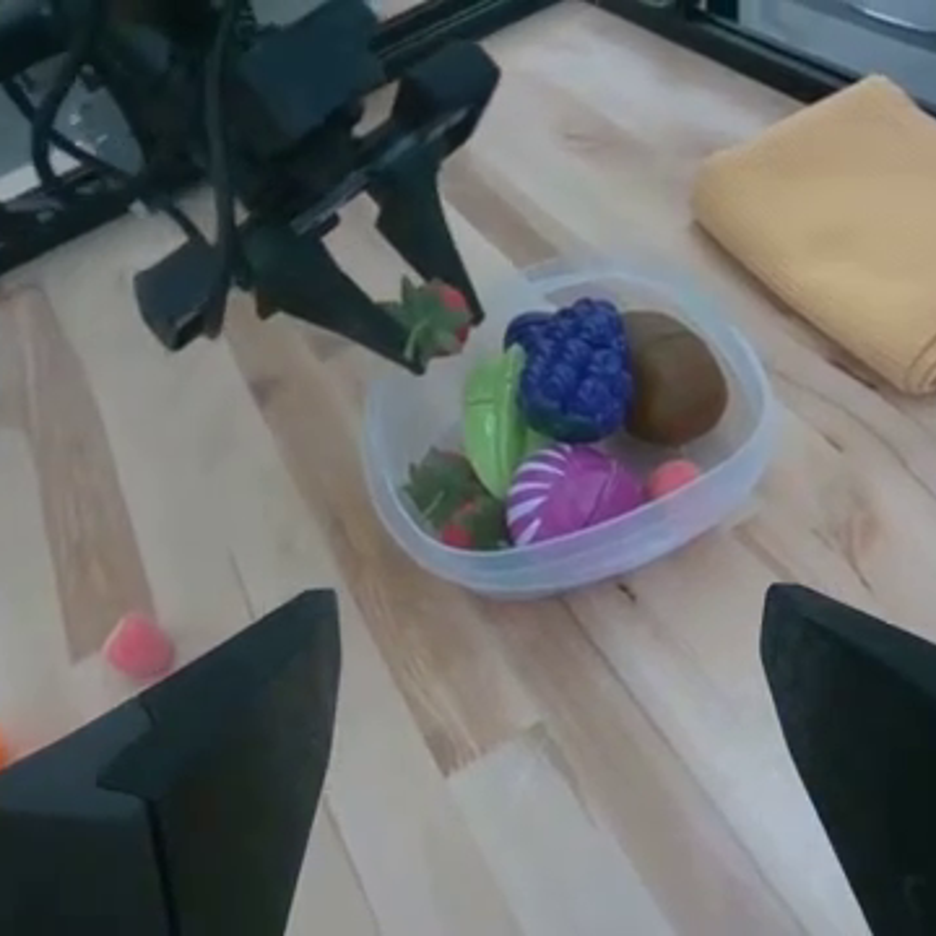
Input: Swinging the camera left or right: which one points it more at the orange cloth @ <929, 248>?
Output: right
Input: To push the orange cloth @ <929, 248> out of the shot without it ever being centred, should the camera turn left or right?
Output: left
